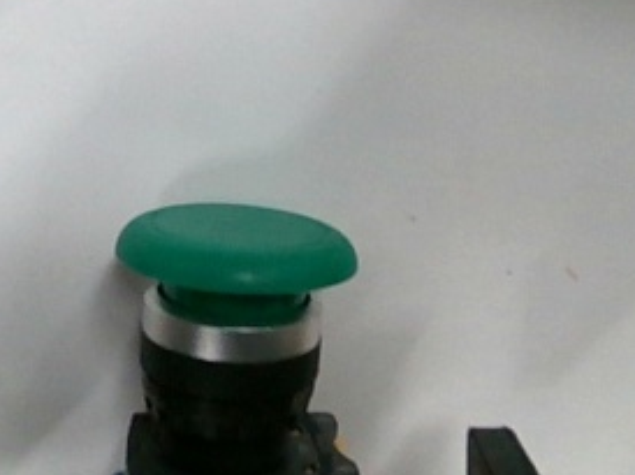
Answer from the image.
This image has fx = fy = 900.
- the small green-capped push button at (228,262) depth (from camera): 136 millimeters
- length of the small green-capped push button at (228,262): 36 millimeters
